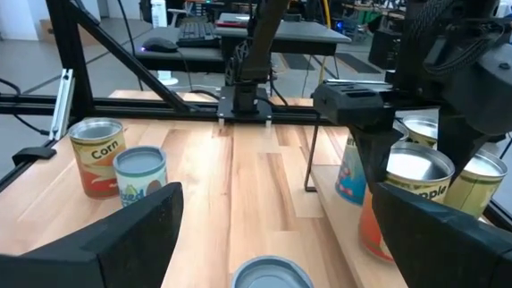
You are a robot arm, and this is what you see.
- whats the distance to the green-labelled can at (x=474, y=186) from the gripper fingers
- Approximately 26.6 cm.
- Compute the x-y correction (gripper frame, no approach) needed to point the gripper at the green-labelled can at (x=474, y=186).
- 20.3 cm to the right, 8.3 cm down.
